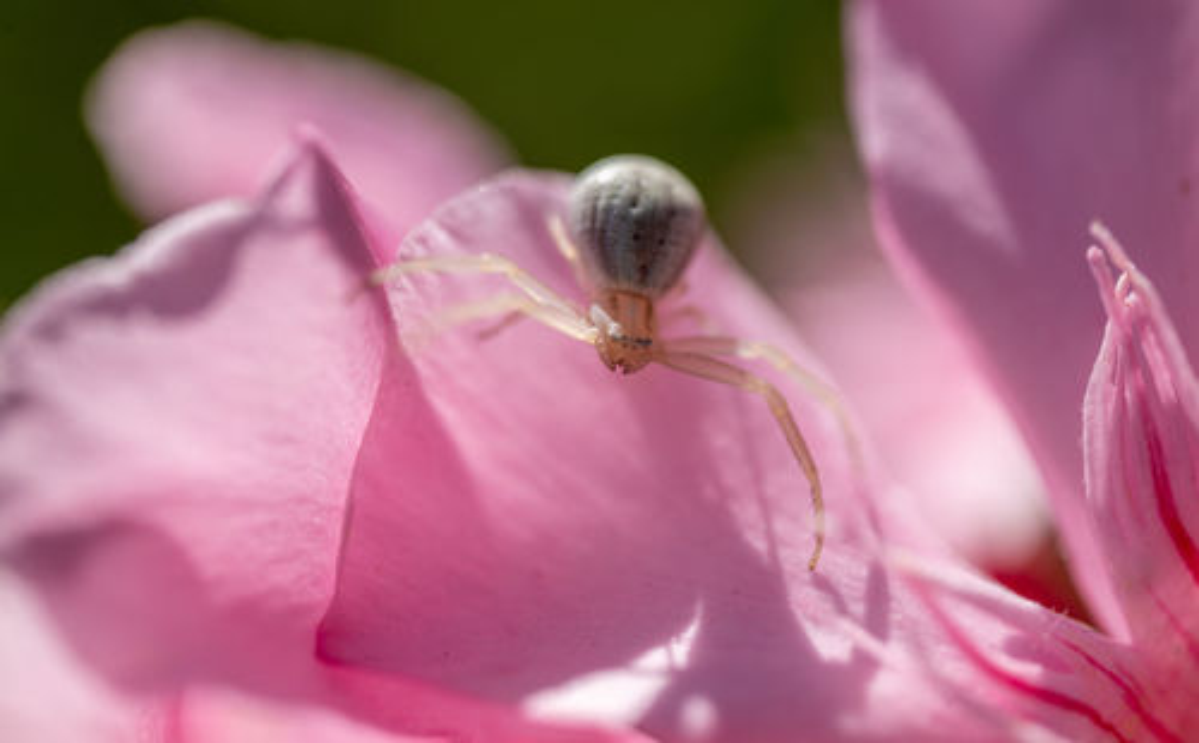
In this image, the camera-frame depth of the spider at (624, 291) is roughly 0.092 m.
